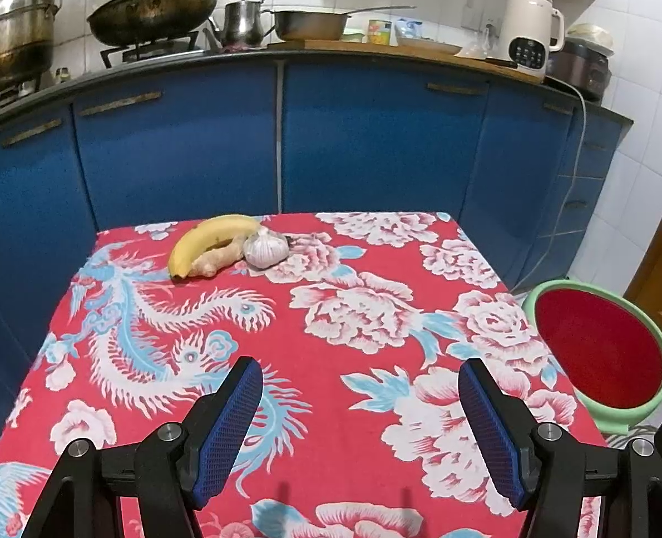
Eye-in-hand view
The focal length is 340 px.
<question>I need to know which of the point at 505,342 and the point at 464,149 is farther from the camera.</question>
<answer>point at 464,149</answer>
<question>I'd like to know which is nearer the camera: the point at 492,262 or the point at 403,478.</question>
<answer>point at 403,478</answer>
<question>Given the point at 353,456 and the point at 199,330, return the one farther from the camera.</question>
<answer>point at 199,330</answer>
<question>Say the depth of the point at 113,406. Measure in inches. Number only.</question>
<answer>9.3</answer>
<question>Report the point-to-point distance between the point at 492,262 and the point at 505,342. Measure in inches. Number only.</question>
<answer>30.3</answer>
<question>Next, the distance between the point at 199,330 and the point at 403,478. Measure in inches. Number only.</question>
<answer>9.0</answer>
